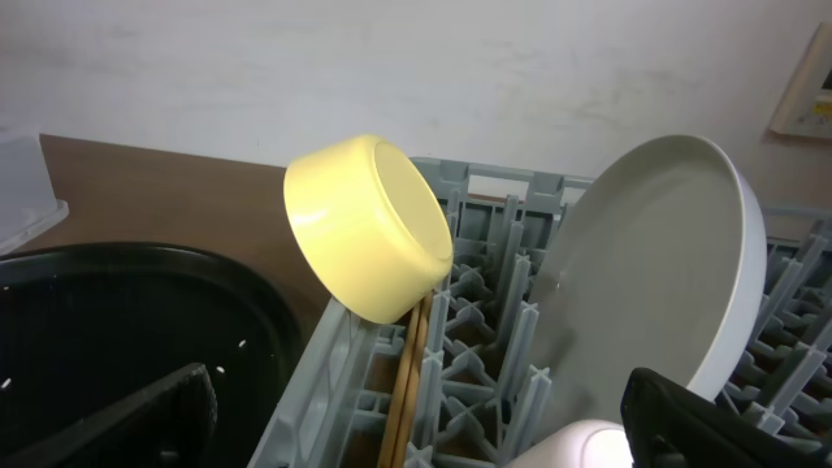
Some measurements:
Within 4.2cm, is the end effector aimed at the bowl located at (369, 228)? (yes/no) yes
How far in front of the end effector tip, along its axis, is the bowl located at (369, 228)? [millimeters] 122mm
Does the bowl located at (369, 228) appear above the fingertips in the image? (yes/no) yes
